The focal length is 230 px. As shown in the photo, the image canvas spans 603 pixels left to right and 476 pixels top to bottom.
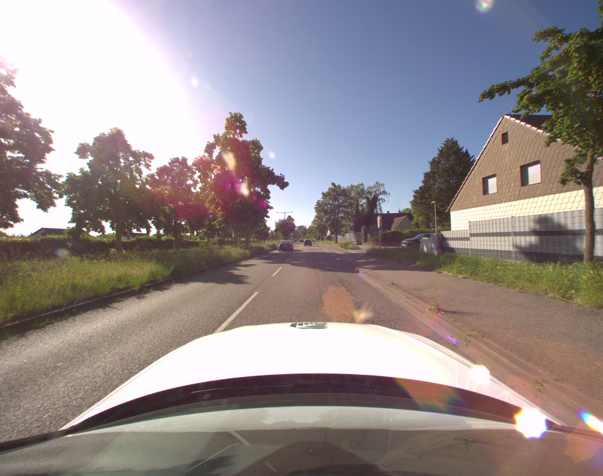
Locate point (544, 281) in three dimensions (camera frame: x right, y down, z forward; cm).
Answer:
(508, 94, 481)

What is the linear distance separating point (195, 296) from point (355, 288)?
474 centimetres

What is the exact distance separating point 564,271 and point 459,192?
42.8 ft

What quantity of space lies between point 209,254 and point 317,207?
30936 millimetres

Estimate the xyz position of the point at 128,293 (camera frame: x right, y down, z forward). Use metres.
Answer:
(-5.20, 1.64, 6.60)

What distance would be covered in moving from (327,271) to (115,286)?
779cm

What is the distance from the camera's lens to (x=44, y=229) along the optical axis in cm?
2782

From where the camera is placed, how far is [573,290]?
4.16 m

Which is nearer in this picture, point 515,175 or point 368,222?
point 515,175

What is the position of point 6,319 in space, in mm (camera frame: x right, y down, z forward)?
(-5401, 1487, 4078)

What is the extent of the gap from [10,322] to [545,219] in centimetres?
1476

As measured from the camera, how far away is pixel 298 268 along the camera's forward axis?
12.1 metres

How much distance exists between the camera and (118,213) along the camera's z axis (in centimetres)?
2416

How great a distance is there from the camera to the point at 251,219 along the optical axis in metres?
21.5

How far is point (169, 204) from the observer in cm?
3536

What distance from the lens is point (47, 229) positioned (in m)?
28.2

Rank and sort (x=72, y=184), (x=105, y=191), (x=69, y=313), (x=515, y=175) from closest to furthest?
1. (x=69, y=313)
2. (x=515, y=175)
3. (x=72, y=184)
4. (x=105, y=191)

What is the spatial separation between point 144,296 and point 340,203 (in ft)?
119

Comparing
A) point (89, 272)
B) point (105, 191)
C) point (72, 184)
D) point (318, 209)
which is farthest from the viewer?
point (318, 209)

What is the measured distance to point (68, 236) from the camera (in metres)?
24.2

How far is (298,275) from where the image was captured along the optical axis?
9835mm

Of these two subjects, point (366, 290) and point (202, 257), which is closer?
point (366, 290)
